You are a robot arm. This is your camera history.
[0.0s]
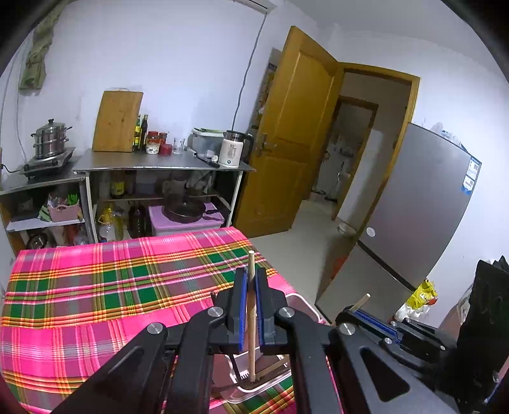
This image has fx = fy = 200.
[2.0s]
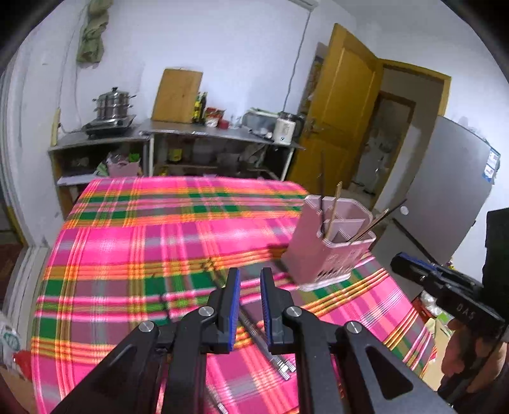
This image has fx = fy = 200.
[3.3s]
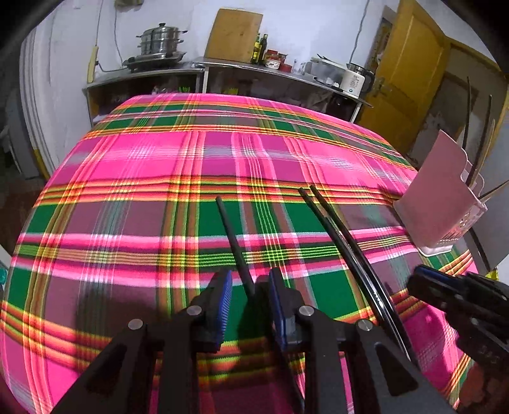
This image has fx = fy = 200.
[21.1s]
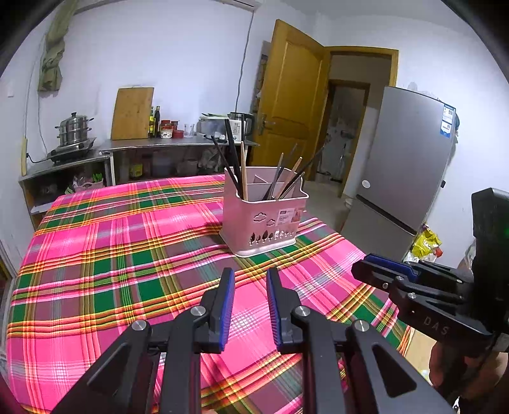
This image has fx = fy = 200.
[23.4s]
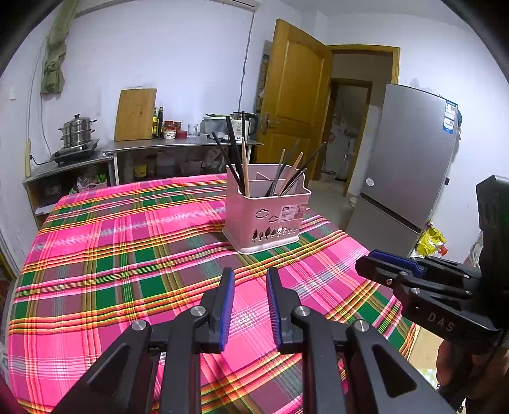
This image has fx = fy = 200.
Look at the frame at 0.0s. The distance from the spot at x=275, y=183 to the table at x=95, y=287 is one hundred fifty-nine centimetres.
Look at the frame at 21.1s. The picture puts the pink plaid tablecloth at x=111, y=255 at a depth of twenty-nine centimetres.
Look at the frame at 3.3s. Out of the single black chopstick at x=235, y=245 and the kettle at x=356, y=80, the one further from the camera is the kettle.
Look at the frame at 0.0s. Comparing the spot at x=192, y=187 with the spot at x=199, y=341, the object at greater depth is the spot at x=192, y=187.
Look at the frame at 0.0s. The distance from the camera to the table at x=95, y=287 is thirty-one centimetres.
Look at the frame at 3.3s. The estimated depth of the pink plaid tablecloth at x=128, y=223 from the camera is thirteen centimetres.
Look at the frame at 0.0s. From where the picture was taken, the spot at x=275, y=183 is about one hundred seventy-two centimetres away.
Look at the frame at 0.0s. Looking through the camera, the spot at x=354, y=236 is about two hundred fifty-eight centimetres away.
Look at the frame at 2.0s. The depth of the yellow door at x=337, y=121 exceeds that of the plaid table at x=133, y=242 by one hundred seventeen centimetres.
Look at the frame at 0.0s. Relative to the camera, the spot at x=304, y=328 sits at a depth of seven centimetres.
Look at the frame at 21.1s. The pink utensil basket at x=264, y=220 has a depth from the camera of thirty-four centimetres.
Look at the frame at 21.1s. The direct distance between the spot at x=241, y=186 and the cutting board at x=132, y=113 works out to one hundred fifty centimetres.
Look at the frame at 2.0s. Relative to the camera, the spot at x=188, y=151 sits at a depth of one hundred forty-four centimetres.
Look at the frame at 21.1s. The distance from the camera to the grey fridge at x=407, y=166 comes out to eighty-one centimetres.
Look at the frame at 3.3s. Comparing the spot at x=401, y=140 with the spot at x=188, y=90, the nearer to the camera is the spot at x=188, y=90.
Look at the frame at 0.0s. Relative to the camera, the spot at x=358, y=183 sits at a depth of two hundred sixty-one centimetres.
